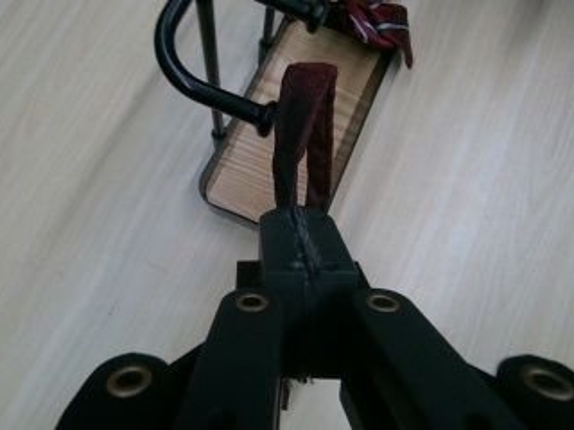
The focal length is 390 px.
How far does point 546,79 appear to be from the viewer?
37.0cm

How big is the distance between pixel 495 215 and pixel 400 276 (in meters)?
0.098

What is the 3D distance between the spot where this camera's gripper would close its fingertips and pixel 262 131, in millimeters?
36

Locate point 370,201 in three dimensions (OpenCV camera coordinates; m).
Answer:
(0.068, -0.011, 0.329)

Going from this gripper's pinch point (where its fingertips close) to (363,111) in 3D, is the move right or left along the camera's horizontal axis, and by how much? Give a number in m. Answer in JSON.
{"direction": "right", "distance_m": 0.063}

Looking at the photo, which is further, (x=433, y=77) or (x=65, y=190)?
(x=433, y=77)

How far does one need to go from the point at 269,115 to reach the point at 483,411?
0.094 m

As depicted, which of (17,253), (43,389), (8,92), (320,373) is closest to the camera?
(320,373)

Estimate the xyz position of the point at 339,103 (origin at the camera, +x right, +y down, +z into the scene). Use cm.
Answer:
(4.5, -9.6, 33.8)

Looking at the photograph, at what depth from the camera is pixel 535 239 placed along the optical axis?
0.333 meters

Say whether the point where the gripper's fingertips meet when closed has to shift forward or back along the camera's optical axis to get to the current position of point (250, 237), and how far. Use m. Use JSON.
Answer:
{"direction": "forward", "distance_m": 0.200}

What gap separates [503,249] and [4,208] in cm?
41.0

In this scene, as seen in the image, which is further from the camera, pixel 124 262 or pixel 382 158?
pixel 382 158

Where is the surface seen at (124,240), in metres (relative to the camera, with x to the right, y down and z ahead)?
(-0.131, 0.021, 0.305)

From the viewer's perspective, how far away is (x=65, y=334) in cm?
28.5

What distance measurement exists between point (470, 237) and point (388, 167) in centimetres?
8.7

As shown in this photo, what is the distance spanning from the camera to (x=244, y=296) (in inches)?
2.92

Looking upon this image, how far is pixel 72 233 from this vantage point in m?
0.302

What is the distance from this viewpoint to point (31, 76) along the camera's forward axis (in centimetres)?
33.2

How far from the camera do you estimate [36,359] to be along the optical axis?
0.279 m

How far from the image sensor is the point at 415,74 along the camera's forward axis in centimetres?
36.2

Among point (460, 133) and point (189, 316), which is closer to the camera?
point (189, 316)

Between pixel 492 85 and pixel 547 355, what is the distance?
0.763ft

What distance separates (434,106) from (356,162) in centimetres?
9.1

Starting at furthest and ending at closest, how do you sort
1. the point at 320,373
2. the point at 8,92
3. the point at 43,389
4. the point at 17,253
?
the point at 8,92, the point at 17,253, the point at 43,389, the point at 320,373

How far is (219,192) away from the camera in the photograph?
1.016ft

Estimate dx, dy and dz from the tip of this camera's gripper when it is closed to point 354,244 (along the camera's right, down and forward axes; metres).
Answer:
(0.052, 0.016, 0.206)
